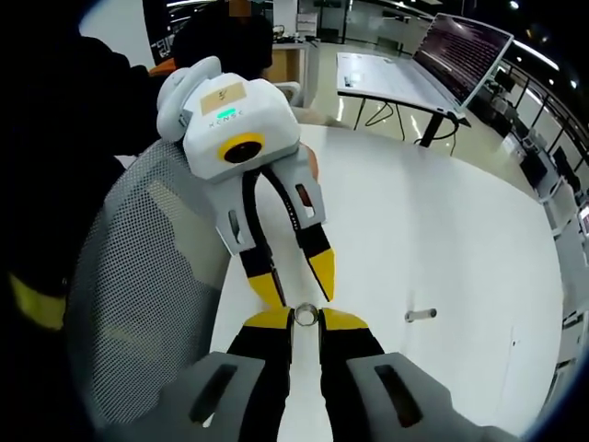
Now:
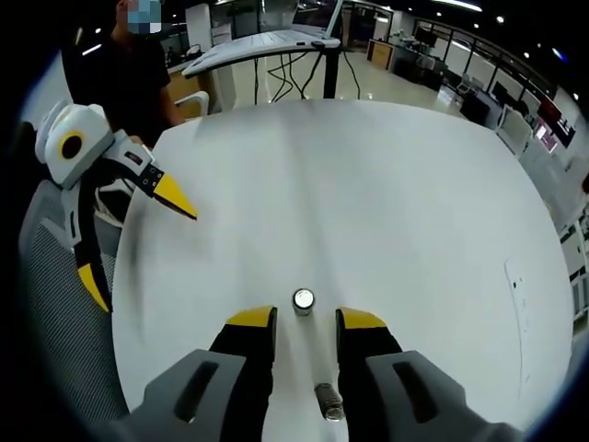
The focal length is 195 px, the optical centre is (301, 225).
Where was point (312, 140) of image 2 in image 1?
[424, 193]
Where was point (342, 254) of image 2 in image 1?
[432, 291]
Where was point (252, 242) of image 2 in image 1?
[383, 268]
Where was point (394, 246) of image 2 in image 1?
[458, 293]
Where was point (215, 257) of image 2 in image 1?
[355, 272]
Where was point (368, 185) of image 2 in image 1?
[454, 246]
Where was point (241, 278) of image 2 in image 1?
[372, 293]
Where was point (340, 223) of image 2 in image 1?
[435, 269]
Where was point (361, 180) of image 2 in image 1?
[450, 241]
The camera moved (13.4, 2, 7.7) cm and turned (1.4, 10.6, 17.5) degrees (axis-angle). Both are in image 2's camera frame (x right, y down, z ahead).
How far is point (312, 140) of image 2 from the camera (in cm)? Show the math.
Same point in image 1: (424, 193)
Lens distortion: too large to triangulate
Depth by eye ≈ 28.7 cm
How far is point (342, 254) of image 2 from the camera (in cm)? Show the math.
Same point in image 1: (432, 291)
Lens distortion: too large to triangulate
Depth by eye ≈ 19.2 cm
